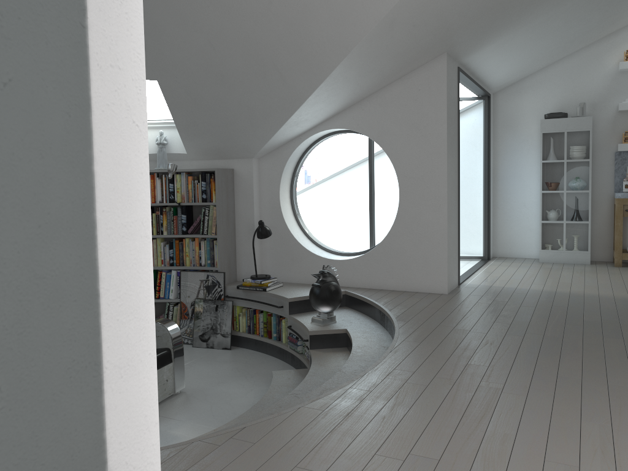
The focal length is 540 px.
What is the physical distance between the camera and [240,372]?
212 inches

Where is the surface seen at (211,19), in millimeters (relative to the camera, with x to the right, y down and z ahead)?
(-857, -1662, 4535)

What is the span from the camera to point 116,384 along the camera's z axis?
1.18 m

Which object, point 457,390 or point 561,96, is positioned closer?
point 457,390

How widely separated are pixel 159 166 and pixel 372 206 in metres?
17.8

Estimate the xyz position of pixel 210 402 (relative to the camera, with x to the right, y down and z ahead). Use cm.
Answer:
(-89, 157, 466)

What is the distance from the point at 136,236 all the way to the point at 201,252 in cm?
529

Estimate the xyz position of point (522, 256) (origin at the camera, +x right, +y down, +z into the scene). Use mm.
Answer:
(3104, 549, 8104)

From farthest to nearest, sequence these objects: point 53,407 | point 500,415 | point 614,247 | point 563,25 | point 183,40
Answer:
1. point 614,247
2. point 563,25
3. point 183,40
4. point 500,415
5. point 53,407

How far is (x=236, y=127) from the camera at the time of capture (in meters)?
5.90

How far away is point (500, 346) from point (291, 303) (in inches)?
92.3

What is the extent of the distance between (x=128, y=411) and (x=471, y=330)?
3.47m

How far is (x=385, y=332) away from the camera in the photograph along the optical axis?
486 centimetres

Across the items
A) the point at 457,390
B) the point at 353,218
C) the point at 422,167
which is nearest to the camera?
the point at 457,390

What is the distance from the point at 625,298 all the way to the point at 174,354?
4.27 metres

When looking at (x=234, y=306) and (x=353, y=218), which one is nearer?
(x=234, y=306)

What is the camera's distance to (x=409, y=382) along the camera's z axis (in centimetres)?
316

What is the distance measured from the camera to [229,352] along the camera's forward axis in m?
6.06

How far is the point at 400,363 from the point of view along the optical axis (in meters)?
3.48

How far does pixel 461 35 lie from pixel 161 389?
4.21 meters

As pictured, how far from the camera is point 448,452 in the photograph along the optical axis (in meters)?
2.33

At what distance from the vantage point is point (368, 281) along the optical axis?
19.6 feet

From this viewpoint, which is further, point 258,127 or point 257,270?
point 257,270
